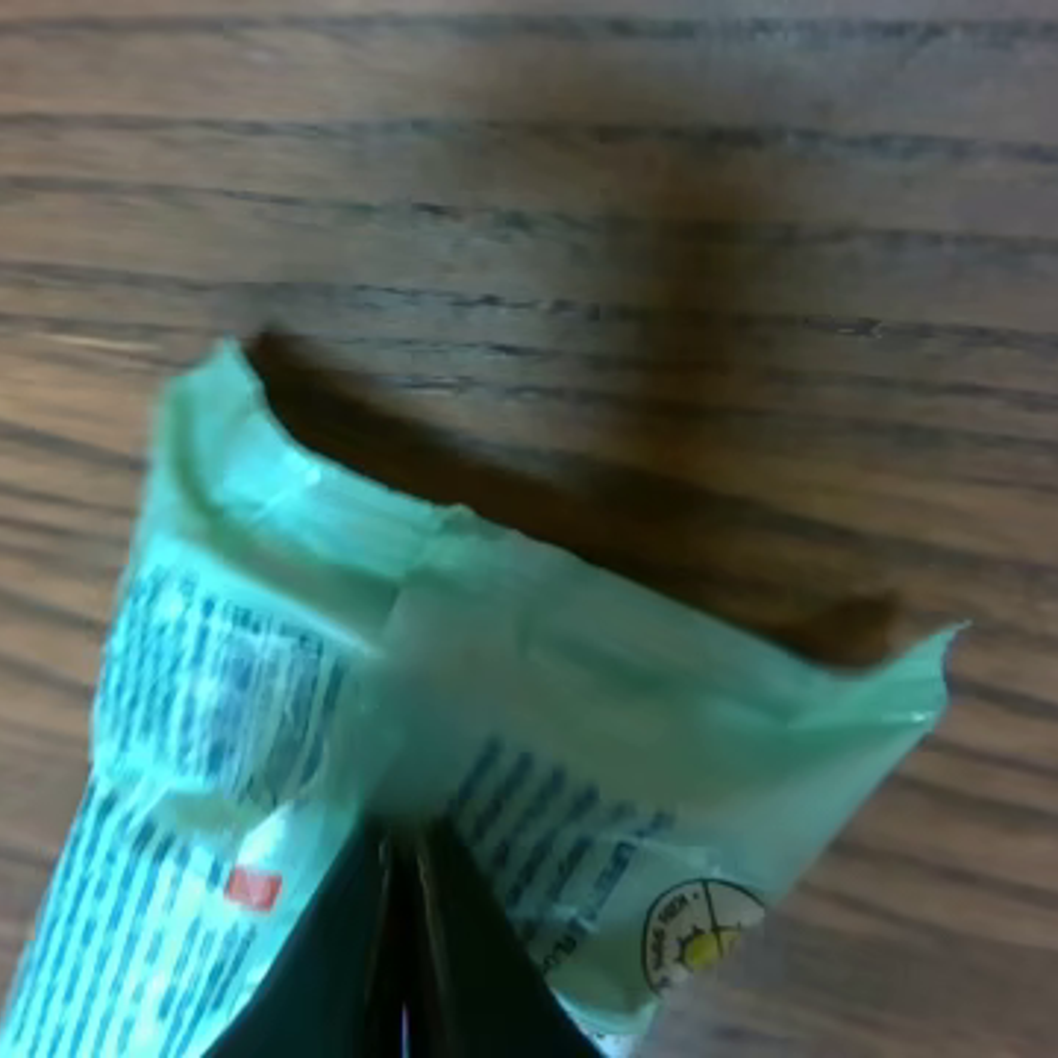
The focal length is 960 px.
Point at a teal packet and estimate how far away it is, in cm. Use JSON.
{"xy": [374, 659], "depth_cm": 9.2}
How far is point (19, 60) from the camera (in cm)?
9.9
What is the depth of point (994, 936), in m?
0.109
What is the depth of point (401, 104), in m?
0.093
